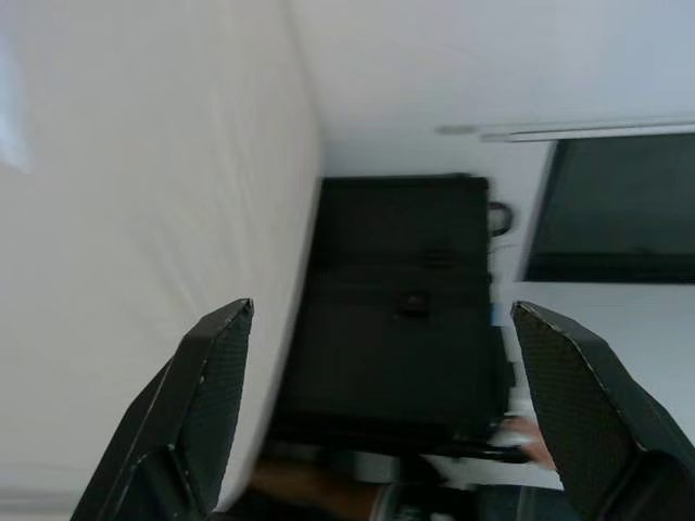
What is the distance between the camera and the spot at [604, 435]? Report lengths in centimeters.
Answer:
7.4 centimeters
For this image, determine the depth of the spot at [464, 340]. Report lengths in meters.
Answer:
0.879 meters
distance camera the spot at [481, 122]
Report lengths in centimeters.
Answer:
96.2 centimeters
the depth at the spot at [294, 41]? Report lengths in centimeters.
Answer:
81.0 centimeters
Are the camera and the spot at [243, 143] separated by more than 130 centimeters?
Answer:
No
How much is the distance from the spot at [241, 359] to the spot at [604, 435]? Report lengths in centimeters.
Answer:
7.5 centimeters
